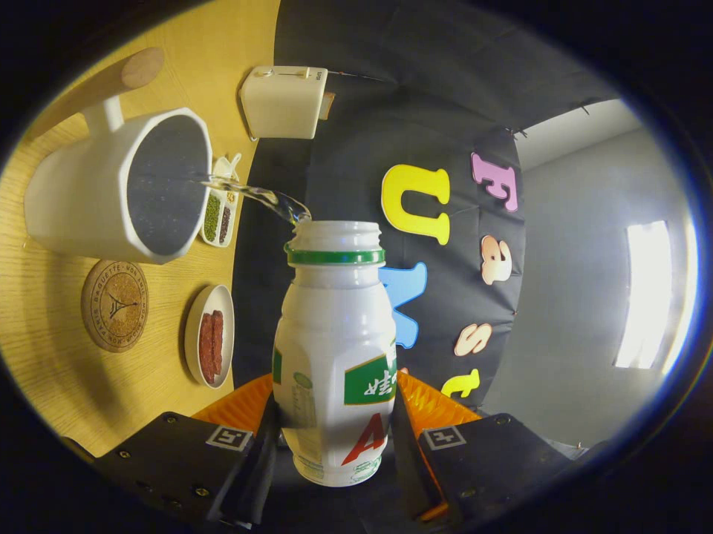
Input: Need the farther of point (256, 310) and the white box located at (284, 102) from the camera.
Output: point (256, 310)
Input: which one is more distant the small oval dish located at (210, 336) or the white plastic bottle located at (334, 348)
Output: the small oval dish
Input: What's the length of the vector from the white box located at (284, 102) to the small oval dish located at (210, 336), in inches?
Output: 21.2 in
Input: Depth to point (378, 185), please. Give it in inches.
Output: 31.1 in
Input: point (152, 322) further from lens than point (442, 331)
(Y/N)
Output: N
